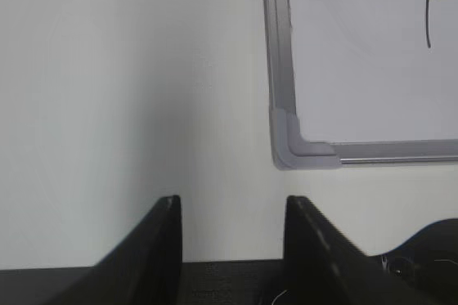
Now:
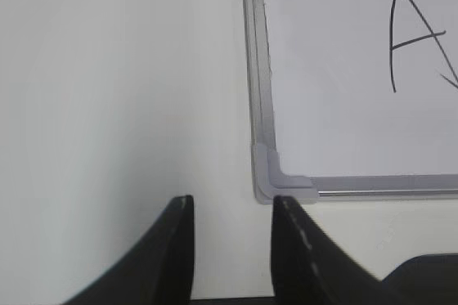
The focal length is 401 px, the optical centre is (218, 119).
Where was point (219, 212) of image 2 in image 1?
[236, 180]
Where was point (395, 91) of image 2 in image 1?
[429, 48]
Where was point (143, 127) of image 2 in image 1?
[155, 91]
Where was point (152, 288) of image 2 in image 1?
on the gripper
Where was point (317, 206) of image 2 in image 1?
[339, 171]
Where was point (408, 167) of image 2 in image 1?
[437, 131]
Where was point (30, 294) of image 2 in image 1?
[53, 261]
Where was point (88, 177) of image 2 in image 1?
[101, 145]
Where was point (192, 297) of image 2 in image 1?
[211, 263]
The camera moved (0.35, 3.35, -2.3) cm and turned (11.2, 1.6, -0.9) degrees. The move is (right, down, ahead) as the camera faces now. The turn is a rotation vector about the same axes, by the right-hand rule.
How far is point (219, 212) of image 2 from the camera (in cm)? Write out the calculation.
Same point in image 1: (236, 180)
Lens distortion: small
Corrected for the turn = (236, 180) rotated by (-11.2, -1.6, 0.9) degrees = (224, 264)
Shift in y = 264 - 212 = 52 px
Pixels from centre = 264 - 119 = 145 px
Depth = (focal length · move down - pixels from centre · move ahead) / shift = (401 · 3.35 - 145 · (-2.3)) / 52 = (1343.35 - (-333.5)) / 52 = 1676.85 / 52 = 32.2 cm
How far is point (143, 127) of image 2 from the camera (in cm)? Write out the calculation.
Same point in image 1: (155, 91)
Lens distortion: small
Corrected for the turn = (155, 91) rotated by (-11.2, -1.6, 0.9) degrees = (143, 169)
Shift in y = 169 - 127 = 42 px
Pixels from centre = 169 - 119 = 50 px
Depth = (focal length · move down - pixels from centre · move ahead) / shift = (401 · 3.35 - 50 · (-2.3)) / 42 = (1343.35 - (-115)) / 42 = 1458.35 / 42 = 34.7 cm
